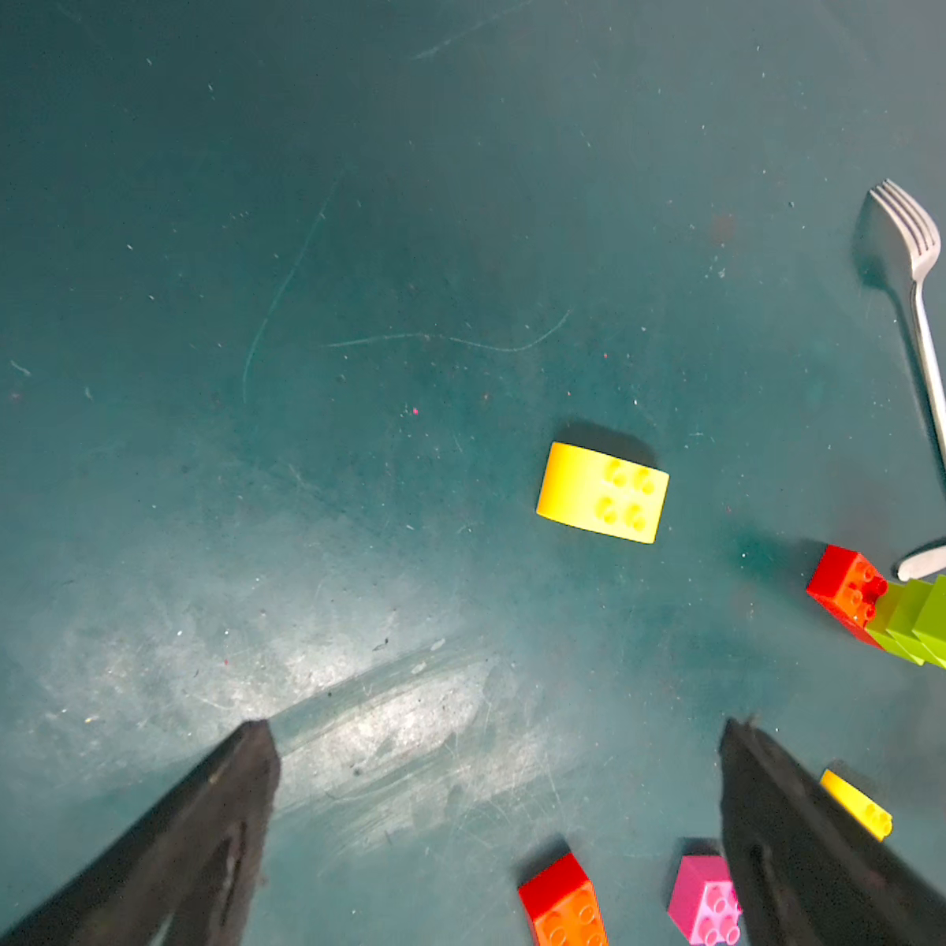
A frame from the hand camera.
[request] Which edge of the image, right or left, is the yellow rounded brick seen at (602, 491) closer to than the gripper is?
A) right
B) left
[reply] A
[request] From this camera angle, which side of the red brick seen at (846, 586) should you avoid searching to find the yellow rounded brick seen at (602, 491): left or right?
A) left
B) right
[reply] B
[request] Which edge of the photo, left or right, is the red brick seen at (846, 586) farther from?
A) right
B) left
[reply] B
